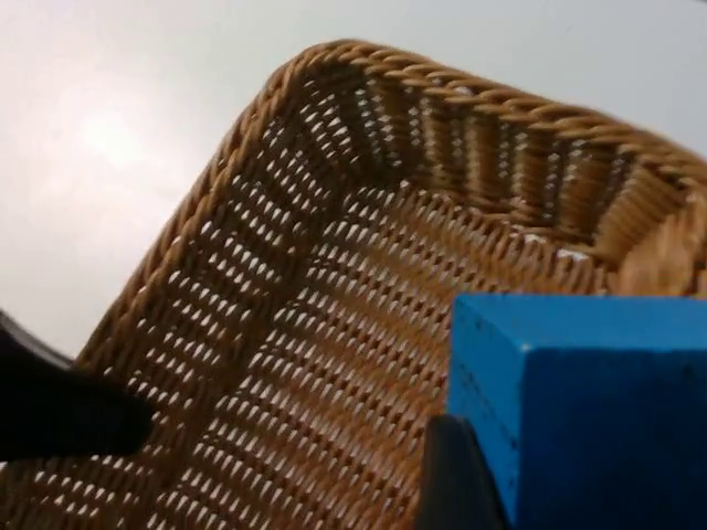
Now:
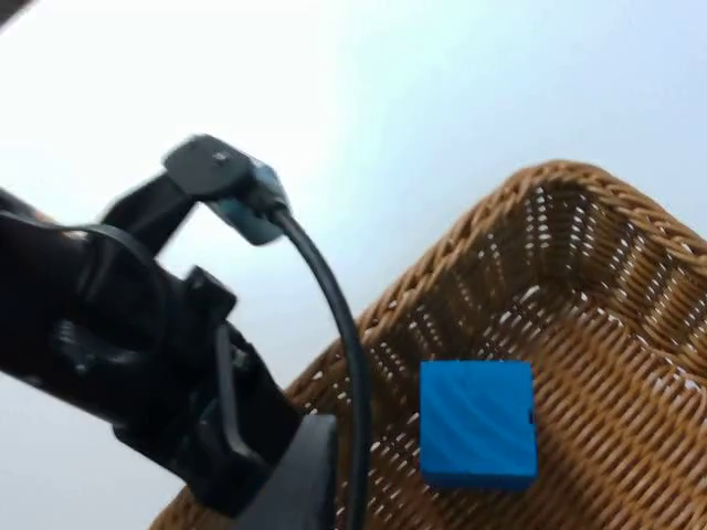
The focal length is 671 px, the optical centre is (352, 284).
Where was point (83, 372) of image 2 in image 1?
moved
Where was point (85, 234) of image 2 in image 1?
moved
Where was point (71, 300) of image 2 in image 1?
moved
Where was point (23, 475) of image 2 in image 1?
out of view
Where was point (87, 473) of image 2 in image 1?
out of view
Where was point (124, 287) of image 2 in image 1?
moved
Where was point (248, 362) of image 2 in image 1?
moved
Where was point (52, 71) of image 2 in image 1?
out of view
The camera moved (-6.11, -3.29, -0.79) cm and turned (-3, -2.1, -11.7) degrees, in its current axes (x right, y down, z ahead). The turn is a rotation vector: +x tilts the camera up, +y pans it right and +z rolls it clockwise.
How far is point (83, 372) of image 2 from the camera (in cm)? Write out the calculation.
Same point in image 1: it moved, so can't triangulate
Depth ≈ 21.8 cm
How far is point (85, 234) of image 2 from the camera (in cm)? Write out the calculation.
Same point in image 1: it moved, so can't triangulate
Depth ≈ 22.3 cm
